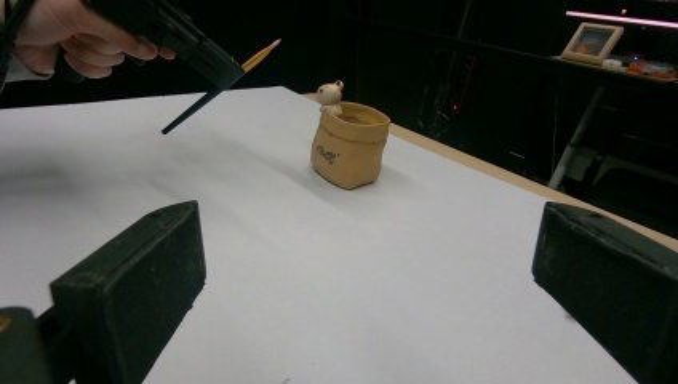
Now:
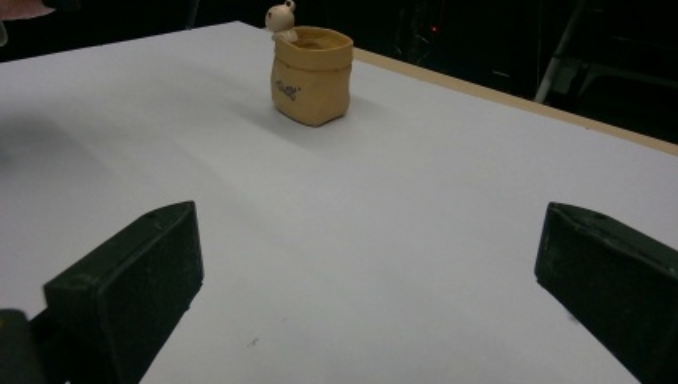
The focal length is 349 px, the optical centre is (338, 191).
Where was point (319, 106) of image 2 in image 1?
[353, 172]
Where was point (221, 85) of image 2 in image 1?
[264, 142]
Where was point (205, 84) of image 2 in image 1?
[250, 139]
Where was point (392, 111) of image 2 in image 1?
[417, 182]
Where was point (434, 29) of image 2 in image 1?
[455, 108]
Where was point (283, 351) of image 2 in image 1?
out of view
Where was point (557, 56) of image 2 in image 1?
[571, 145]
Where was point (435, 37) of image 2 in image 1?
[456, 115]
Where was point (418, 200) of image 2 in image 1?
[438, 268]
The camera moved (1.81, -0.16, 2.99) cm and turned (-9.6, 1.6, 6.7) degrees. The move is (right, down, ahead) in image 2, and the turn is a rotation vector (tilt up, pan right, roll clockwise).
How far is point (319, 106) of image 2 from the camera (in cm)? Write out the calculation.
Match in image 1: (353, 172)
Lens distortion: small
With the camera's turn undone = (353, 172) rotated by (9.6, -1.6, -6.7) degrees = (338, 111)
Shift in x = 338 − 319 = 19 px
Pixels from centre = 338 − 338 = 0 px
Depth = (focal length × move right − pixels from centre × move ahead) / shift = (349 × 1.81 − 0 × 2.99) / 19 = (631.69 − 0) / 19 = 631.69 / 19 = 33.2 cm
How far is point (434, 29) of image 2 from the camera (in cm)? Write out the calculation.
Match in image 1: (455, 108)
Lens distortion: small
With the camera's turn undone = (455, 108) rotated by (9.6, -1.6, -6.7) degrees = (436, 31)
Shift in x = 436 − 434 = 2 px, too small to triangulate
Estimated depth ≈ 189.4 cm
